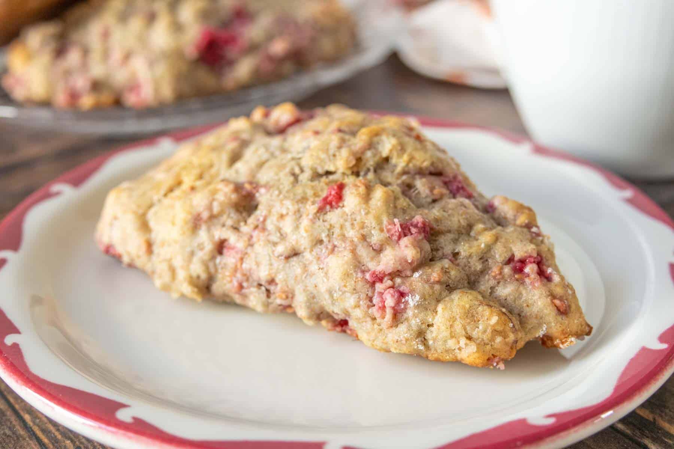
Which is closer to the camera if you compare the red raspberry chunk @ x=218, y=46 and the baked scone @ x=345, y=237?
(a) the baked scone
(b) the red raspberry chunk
a
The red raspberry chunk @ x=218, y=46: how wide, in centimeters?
1.7 cm
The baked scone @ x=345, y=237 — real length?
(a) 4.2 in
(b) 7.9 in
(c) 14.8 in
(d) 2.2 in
a
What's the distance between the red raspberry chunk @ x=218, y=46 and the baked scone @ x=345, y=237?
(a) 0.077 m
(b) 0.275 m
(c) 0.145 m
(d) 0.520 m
c
